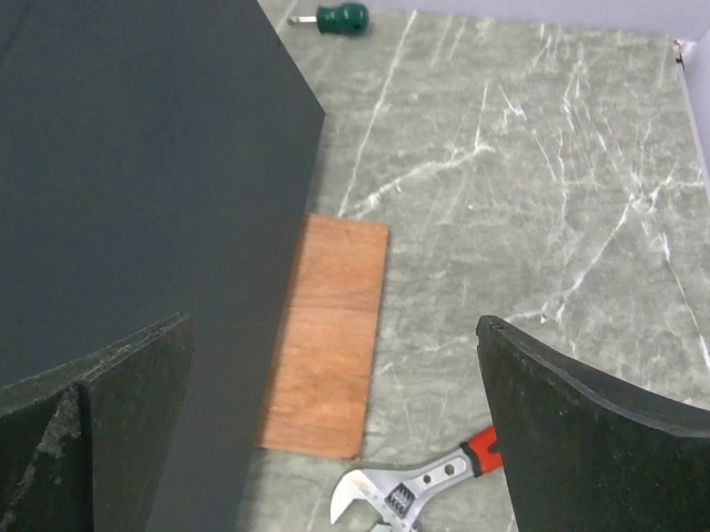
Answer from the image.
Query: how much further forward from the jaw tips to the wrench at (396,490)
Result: 0.030 m.
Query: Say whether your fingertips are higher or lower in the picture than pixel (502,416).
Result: Higher.
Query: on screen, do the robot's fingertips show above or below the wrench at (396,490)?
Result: Above.
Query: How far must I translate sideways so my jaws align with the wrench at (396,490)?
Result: 0.043 m right.
